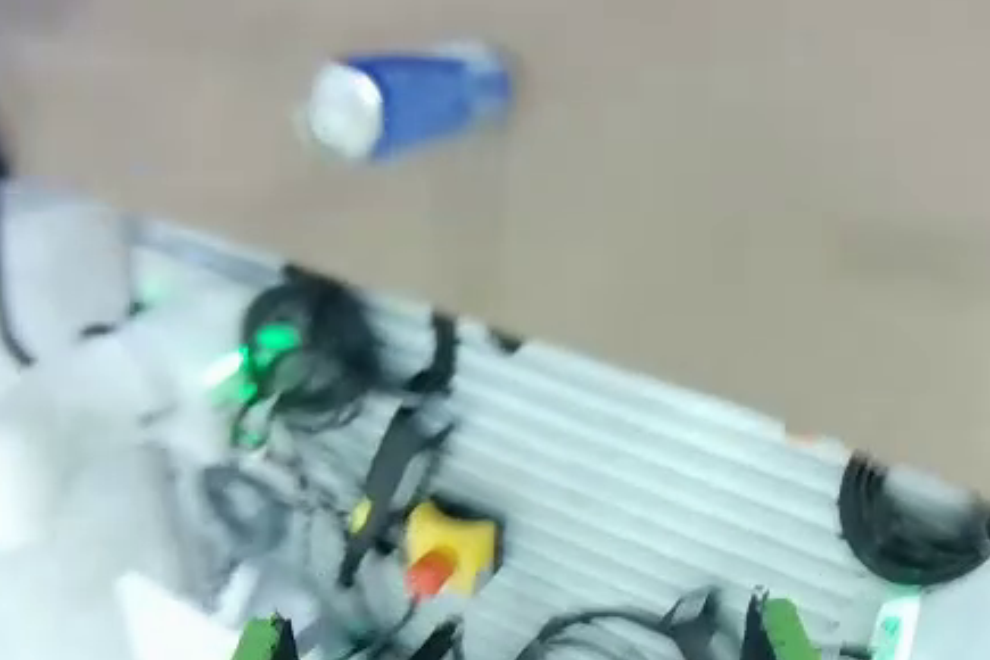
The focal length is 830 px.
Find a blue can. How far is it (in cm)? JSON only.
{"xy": [401, 101], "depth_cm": 36.4}
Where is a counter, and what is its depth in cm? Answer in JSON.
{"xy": [790, 108], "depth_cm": 39.6}
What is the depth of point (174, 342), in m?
0.717
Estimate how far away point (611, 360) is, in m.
0.506
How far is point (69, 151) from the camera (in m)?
0.653
